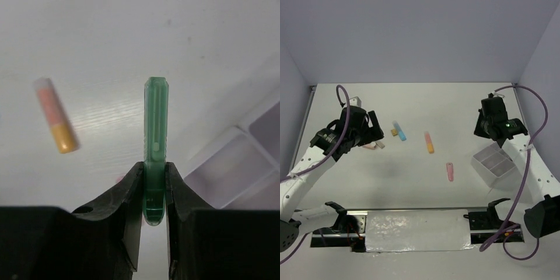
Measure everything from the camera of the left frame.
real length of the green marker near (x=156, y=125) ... 85 mm
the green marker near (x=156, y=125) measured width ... 12 mm
